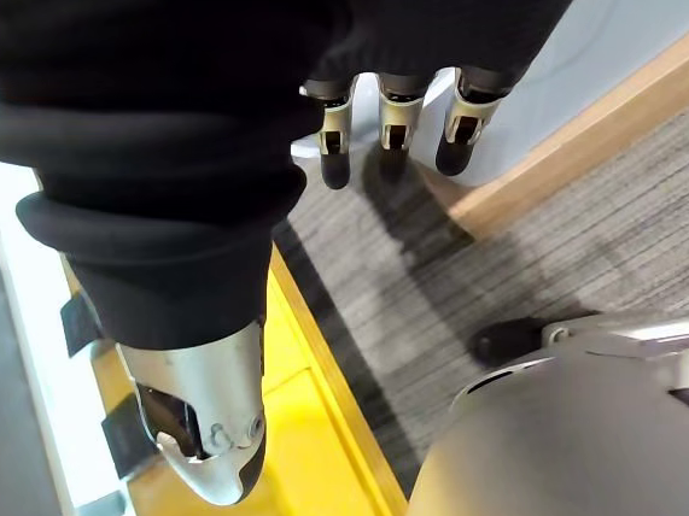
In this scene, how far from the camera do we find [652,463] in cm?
10.4

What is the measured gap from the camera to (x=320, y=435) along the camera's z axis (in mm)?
444

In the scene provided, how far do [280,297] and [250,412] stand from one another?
1.474ft

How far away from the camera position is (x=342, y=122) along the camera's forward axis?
5.14 inches

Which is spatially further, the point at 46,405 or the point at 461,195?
the point at 46,405

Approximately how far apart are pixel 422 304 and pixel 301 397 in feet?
0.847

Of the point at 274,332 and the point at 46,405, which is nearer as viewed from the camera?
the point at 274,332

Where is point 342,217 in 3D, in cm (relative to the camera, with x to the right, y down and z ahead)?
(-0.4, -7.7, 69.1)

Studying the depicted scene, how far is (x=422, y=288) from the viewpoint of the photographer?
2.005 ft

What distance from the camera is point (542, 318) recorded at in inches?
20.90

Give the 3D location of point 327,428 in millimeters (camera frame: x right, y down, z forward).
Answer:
(-20, 207, 439)

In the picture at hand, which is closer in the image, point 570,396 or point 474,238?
point 570,396

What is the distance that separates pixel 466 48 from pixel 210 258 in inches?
2.56

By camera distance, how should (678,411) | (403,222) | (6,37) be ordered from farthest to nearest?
(403,222) > (678,411) > (6,37)

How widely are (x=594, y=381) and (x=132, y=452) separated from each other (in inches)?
23.61

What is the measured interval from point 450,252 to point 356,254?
168 mm

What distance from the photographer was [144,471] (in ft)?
1.795

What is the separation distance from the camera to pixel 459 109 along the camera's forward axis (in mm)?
120

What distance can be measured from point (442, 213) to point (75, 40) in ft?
1.971

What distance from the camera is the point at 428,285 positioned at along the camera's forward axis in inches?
23.86

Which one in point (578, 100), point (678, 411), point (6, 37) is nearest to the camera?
point (6, 37)

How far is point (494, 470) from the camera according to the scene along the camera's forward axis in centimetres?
12.1

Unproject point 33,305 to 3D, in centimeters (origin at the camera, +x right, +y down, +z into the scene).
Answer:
(-81.0, 12.4, 92.9)
